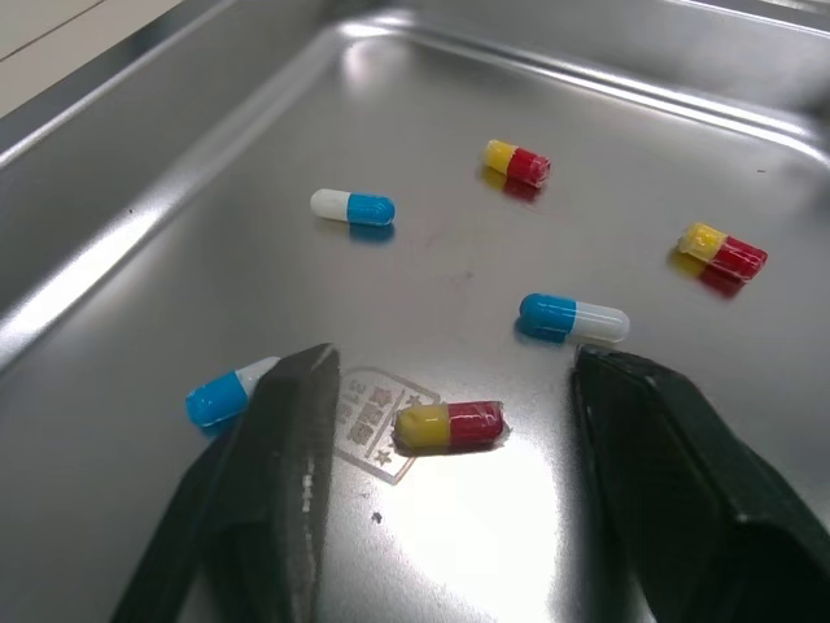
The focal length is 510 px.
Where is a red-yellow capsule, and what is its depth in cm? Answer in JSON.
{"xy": [457, 425], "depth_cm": 9.2}
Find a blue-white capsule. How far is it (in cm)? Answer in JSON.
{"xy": [355, 208], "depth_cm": 12.1}
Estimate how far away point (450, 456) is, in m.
0.095
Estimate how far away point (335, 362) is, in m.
0.103
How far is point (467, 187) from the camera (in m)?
0.133
